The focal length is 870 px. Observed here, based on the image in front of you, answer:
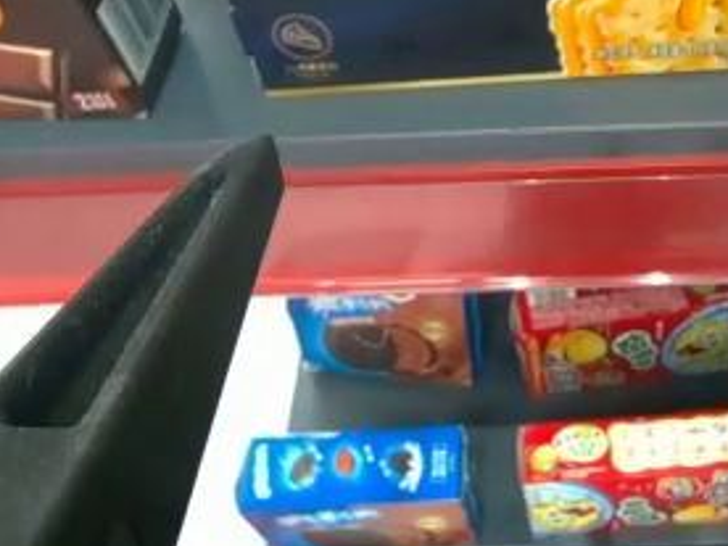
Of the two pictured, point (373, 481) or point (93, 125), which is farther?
point (373, 481)

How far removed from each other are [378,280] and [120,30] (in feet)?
0.32

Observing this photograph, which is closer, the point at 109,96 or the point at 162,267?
the point at 162,267

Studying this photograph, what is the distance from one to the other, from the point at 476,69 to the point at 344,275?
0.07m

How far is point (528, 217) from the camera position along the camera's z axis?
0.760 feet

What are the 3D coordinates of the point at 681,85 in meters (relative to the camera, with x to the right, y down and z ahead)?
(0.086, -0.051, 0.224)

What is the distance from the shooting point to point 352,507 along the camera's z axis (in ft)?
1.63

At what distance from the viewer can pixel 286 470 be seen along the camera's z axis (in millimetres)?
516

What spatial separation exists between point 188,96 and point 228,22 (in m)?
0.03

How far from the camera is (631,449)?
47.3 cm

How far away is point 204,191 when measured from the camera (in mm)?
114

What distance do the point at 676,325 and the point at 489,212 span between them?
33.9 centimetres

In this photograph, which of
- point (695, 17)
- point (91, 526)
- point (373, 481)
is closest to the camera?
point (91, 526)

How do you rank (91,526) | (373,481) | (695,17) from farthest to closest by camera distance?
1. (373,481)
2. (695,17)
3. (91,526)

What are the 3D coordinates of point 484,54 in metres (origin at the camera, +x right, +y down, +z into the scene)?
(0.033, -0.060, 0.233)

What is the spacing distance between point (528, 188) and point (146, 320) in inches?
5.82

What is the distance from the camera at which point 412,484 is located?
493 millimetres

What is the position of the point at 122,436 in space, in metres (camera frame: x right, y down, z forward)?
(-0.021, 0.015, 0.087)

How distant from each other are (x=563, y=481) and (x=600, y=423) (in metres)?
0.04

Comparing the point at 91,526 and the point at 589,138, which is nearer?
the point at 91,526

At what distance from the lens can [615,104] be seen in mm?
224

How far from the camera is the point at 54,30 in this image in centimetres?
23.7

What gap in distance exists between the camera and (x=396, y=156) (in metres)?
0.24
